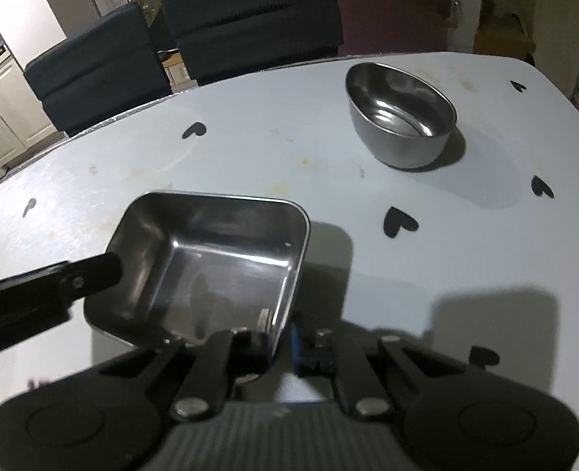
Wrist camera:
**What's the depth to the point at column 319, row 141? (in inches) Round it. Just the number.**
11

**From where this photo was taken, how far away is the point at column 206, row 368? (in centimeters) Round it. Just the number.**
7

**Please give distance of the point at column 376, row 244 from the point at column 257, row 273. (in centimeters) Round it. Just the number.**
9

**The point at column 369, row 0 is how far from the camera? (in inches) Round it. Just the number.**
47

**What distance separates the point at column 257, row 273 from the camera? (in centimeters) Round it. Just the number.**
20

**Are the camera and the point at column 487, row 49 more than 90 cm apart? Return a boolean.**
True

